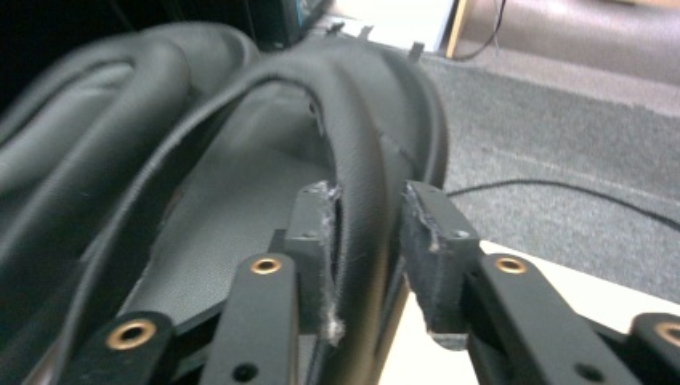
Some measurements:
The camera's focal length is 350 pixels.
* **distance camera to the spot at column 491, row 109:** 129 centimetres
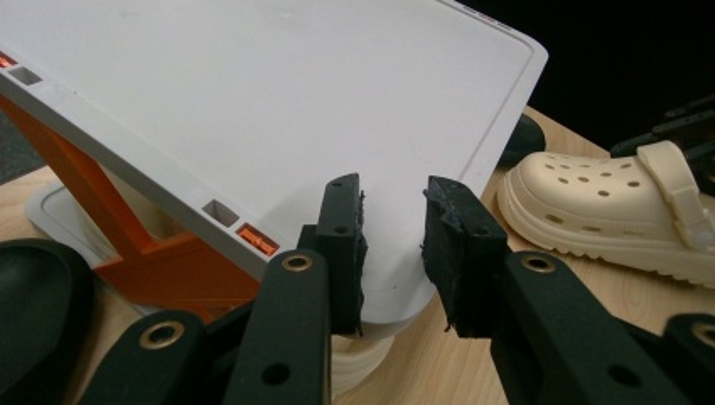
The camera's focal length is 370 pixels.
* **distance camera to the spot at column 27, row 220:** 26 centimetres
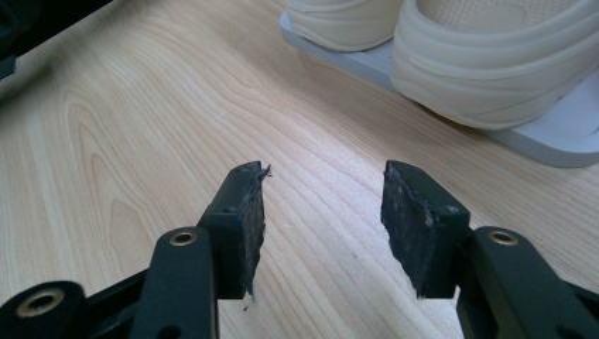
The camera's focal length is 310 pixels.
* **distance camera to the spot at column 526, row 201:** 15 centimetres
